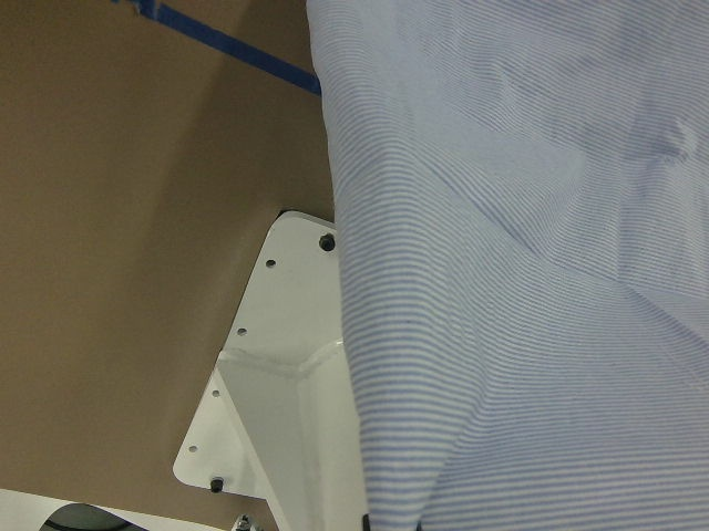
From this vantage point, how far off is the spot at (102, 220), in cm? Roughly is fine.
36 cm
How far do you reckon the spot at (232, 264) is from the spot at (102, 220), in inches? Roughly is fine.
4 in
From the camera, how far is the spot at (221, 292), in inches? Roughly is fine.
16 in
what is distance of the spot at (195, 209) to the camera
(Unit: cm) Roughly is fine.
37 cm
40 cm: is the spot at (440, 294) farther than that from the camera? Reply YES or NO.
NO
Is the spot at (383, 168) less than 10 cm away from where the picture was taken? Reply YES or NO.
NO
